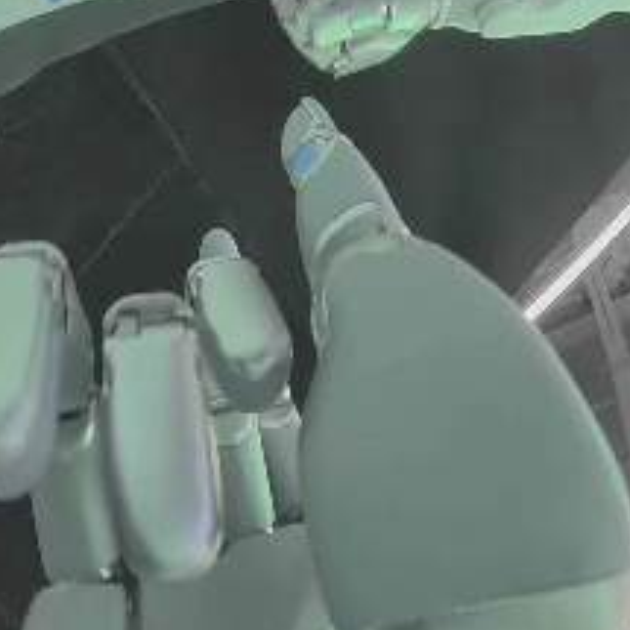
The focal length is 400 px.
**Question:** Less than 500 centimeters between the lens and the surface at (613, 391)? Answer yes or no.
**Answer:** yes

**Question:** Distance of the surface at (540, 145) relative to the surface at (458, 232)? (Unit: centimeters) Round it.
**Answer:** I'd say 36 centimeters.

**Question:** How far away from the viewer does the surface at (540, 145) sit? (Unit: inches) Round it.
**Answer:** The camera is 42 inches from the surface at (540, 145).

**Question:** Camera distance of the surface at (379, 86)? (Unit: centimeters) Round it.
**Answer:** Maybe 99 centimeters.

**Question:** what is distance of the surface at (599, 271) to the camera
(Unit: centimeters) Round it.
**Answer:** 251 centimeters.

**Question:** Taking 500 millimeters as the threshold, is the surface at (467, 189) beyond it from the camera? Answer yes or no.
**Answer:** yes

